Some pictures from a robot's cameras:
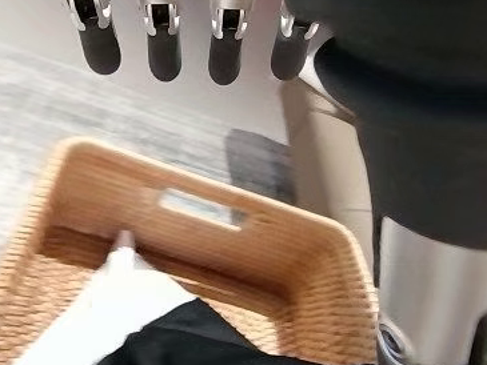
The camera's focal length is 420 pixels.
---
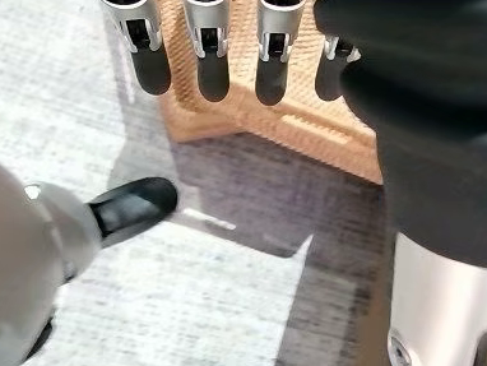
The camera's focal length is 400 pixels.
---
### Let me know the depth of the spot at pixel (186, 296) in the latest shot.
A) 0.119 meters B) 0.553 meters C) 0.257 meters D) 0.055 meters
B)

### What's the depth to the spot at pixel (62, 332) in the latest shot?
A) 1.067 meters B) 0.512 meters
B)

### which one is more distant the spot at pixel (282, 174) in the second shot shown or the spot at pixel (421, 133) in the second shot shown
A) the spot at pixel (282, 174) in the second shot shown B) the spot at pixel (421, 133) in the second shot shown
A)

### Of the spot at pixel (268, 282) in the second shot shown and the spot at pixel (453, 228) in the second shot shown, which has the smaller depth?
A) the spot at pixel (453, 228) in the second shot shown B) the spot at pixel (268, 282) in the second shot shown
A)

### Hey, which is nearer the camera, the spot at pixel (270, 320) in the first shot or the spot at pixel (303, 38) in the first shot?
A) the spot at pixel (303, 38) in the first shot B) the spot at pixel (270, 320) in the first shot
A)

